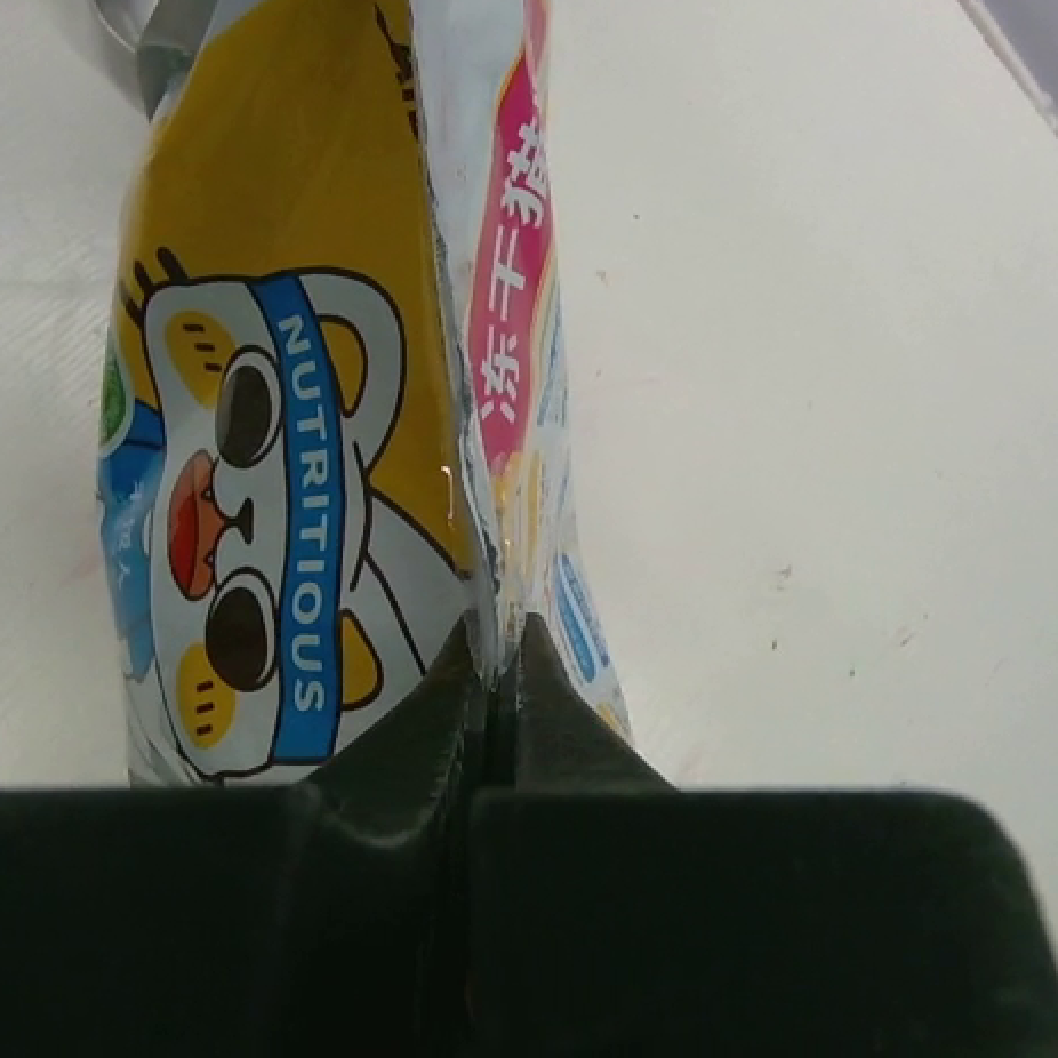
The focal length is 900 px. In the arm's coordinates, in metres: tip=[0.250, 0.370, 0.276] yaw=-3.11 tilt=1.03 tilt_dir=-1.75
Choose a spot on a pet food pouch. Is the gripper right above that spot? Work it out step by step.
Pet food pouch: at (337, 394)
Where the gripper would land: (332, 631)
Error right in the image ~ -0.025 m
Error up in the image ~ 0.047 m
Image right, in the arm's axes = (cos(yaw), sin(yaw)) = (cos(-3.11), sin(-3.11)) = (-1.000, -0.032)
Image up, in the arm's axes = (-sin(yaw), cos(yaw)) = (0.032, -1.000)
Move = error right * image right + error up * image up = -0.025 * (-1.000, -0.032) + 0.047 * (0.032, -1.000) = (0.027, -0.046) m
Target = tip + move = (0.250, 0.370) + (0.027, -0.046) = (0.277, 0.324) m
Distance to move = sqrt(0.027**2 + (-0.046)**2) = 0.053 m
Lined up (within 0.02 m)? 0.053 >= 0.02, so no
